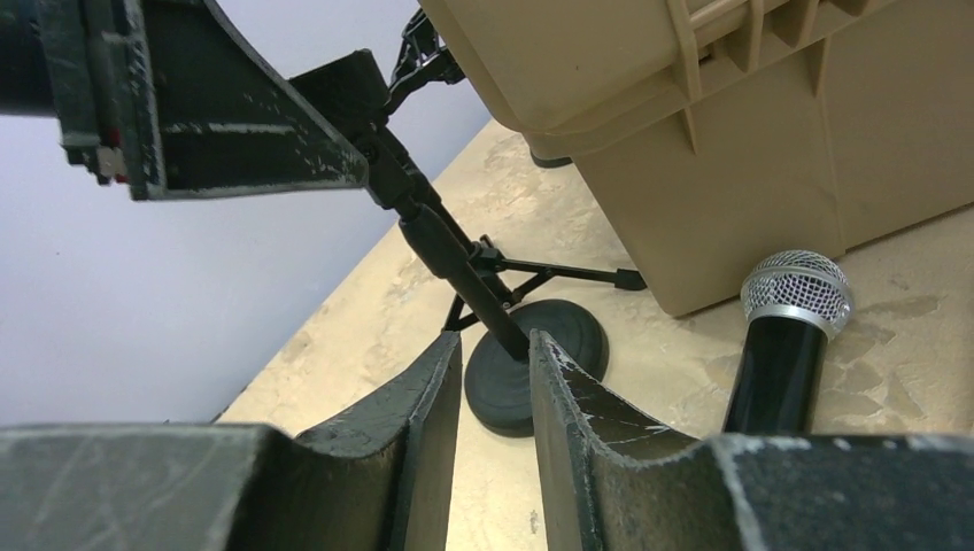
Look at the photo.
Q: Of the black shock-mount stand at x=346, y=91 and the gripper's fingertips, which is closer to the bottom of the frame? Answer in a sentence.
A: The gripper's fingertips are nearer the bottom of the frame than the black shock-mount stand at x=346, y=91.
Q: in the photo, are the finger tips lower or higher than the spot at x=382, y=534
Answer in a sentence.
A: In the photo, the finger tips appear higher than the spot at x=382, y=534.
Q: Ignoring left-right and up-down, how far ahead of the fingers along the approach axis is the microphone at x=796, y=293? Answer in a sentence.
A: The microphone at x=796, y=293 lies ahead of the gripper tips, along the gripper axis, by 3.1 inches.
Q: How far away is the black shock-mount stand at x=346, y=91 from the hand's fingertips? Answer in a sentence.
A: The black shock-mount stand at x=346, y=91 lies roughly 6.5 inches from the fingertips.
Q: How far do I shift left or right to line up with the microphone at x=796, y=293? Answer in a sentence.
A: The sideways correction needed to align the end effector with the microphone at x=796, y=293 is 5.8 inches right.
